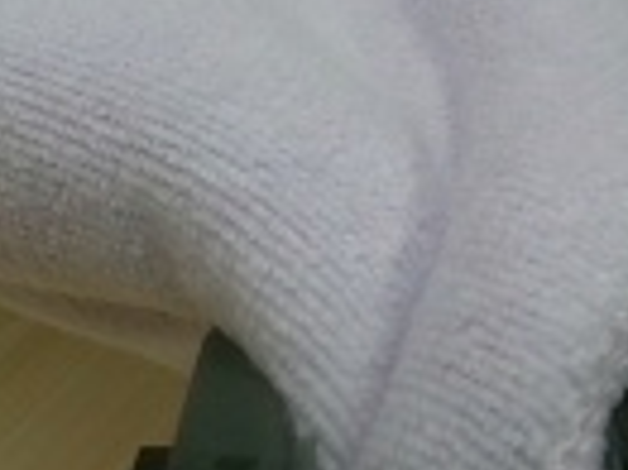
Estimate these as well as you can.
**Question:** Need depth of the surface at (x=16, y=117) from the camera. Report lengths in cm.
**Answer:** Its depth is about 10.1 centimetres.

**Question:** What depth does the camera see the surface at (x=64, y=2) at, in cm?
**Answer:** Close to 11.2 centimetres.

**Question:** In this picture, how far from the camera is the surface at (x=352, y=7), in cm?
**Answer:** Somewhere near 13.0 centimetres.

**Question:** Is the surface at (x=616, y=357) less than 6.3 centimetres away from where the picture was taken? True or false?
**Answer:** false

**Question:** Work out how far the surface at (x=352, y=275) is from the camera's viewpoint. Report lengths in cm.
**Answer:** Close to 9.4 centimetres.

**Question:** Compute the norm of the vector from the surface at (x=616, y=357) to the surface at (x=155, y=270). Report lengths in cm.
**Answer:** Around 4.4 centimetres, point to point.

